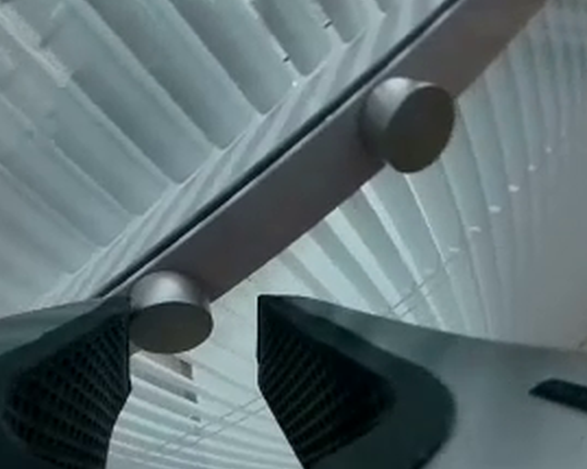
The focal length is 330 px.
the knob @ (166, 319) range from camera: 5 in.
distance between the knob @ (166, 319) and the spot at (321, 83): 4 in.
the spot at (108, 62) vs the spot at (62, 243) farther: The spot at (62, 243).
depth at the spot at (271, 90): 5 in.
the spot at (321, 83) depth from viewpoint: 5 in.
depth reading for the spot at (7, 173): 4 in.
